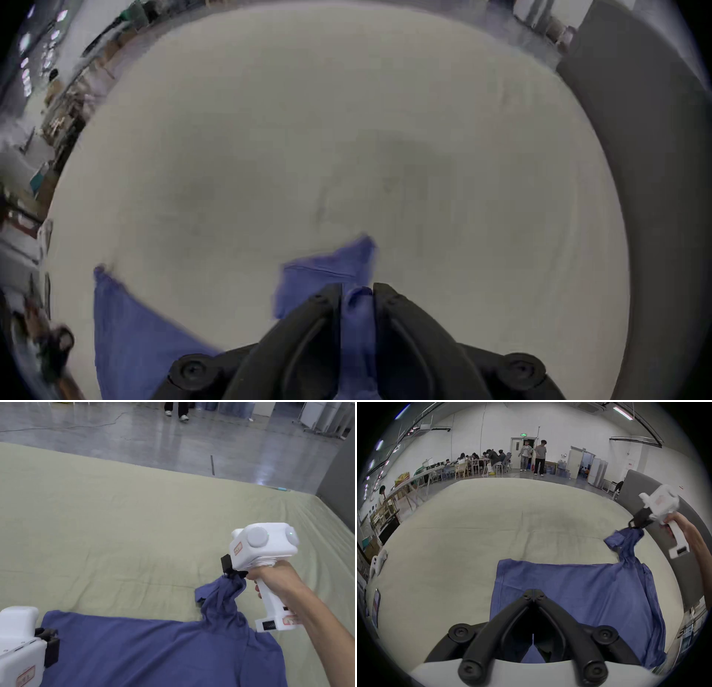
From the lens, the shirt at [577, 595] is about 20.1 cm away.
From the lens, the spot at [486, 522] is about 34.4 cm away.
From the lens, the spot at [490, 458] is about 299.1 cm away.
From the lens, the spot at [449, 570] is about 19.9 cm away.
